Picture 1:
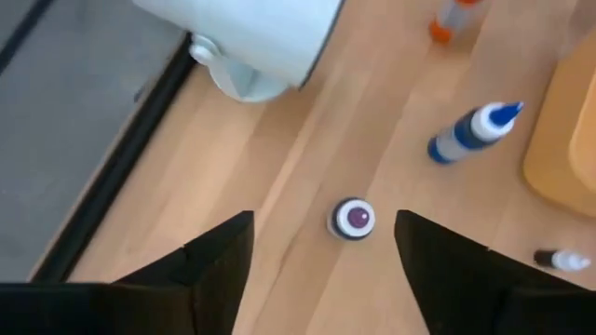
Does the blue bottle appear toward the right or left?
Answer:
Right
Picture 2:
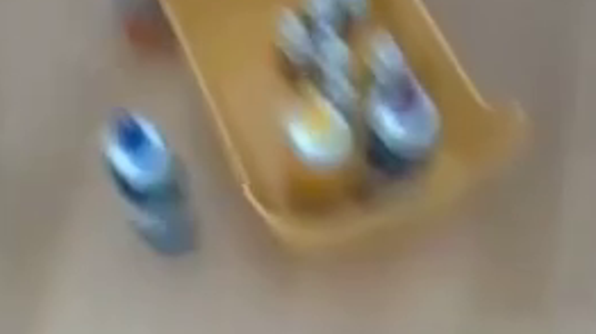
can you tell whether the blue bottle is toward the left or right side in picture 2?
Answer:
Left
